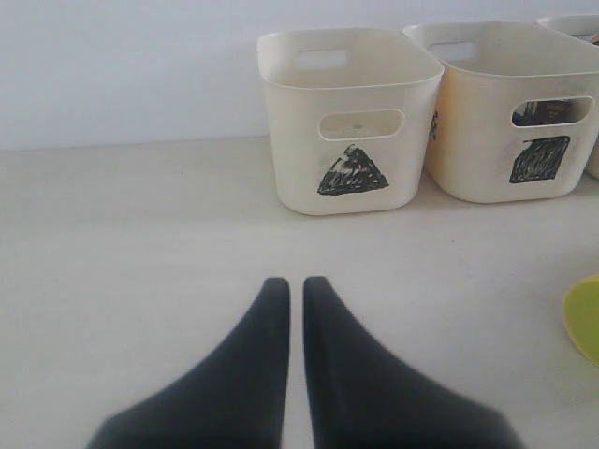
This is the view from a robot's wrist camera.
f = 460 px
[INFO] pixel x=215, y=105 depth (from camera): 648 mm
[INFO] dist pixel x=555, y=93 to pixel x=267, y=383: 440 mm
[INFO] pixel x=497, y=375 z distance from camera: 312 mm
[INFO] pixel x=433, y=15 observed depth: 617 mm
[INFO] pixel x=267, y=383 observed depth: 67 mm
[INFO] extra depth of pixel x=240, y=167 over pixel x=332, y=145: 158 mm
